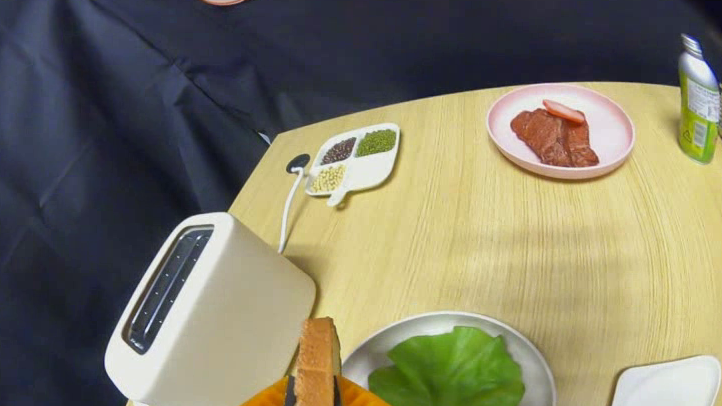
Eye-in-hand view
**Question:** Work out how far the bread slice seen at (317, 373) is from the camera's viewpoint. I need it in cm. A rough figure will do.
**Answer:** 12 centimetres

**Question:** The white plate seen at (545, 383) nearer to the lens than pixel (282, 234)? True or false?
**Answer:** true

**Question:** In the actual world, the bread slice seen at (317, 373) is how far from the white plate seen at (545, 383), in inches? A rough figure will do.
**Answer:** 7 inches

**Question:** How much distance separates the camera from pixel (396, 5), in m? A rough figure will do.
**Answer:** 0.52 metres

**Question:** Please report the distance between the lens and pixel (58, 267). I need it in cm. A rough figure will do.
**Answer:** 56 centimetres

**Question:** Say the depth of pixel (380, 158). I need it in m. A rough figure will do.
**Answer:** 0.49 metres

